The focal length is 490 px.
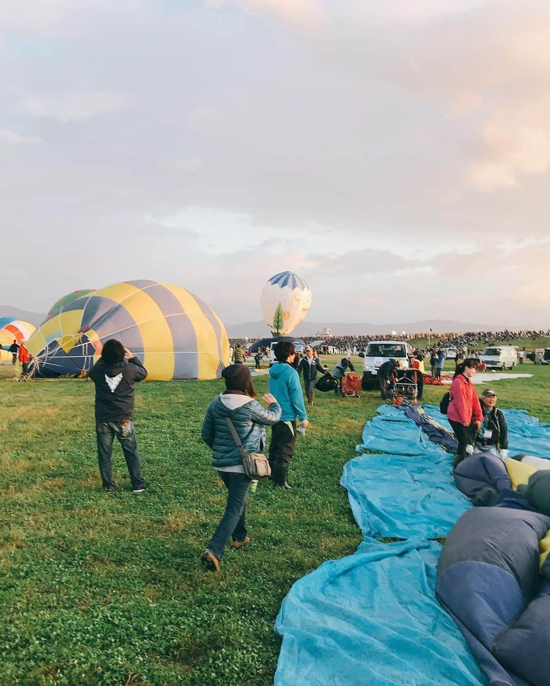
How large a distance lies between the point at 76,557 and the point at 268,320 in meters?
44.3

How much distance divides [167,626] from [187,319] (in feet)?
50.0

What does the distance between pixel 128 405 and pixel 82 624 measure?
3.04 meters

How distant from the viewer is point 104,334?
54.5ft

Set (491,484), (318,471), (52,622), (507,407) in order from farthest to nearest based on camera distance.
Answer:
(507,407) > (318,471) > (491,484) > (52,622)

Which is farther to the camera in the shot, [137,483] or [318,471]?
[318,471]

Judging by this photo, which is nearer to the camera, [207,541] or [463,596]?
[463,596]

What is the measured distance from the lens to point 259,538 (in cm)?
473

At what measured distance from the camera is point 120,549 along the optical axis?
4.43 meters

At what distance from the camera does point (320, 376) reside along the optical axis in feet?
67.8

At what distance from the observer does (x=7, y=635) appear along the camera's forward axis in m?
3.11

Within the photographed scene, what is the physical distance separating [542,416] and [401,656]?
11.5m

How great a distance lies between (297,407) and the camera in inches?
247

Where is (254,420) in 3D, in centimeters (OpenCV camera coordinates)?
(-18, 67, 418)

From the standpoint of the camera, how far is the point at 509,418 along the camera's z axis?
11914 millimetres

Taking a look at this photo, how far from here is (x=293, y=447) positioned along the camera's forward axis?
6.49m

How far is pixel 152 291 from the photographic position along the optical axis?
17984 mm

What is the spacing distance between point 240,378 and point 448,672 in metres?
2.50

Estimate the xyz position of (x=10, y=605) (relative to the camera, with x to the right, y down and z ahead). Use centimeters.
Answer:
(-187, 186, 346)

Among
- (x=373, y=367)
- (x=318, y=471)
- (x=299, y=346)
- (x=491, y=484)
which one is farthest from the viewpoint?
(x=299, y=346)

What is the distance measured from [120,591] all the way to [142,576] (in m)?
0.27

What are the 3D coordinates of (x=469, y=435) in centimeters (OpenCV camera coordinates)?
(285, 135, 715)

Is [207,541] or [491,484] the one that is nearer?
[207,541]
